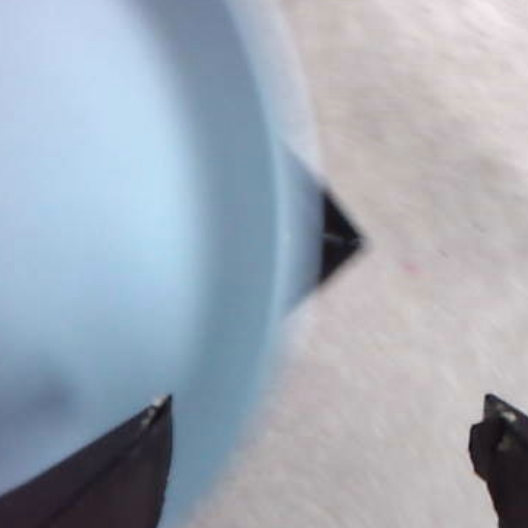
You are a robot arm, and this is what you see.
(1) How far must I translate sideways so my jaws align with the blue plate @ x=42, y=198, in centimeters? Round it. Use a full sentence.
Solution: In the left-right direction, the blue plate @ x=42, y=198 is displaced from the claw by 9 centimeters left.
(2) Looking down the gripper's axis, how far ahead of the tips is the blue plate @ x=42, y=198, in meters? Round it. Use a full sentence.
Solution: The along-axis distance from the fingertips to the blue plate @ x=42, y=198 works out to 0.08 meters.
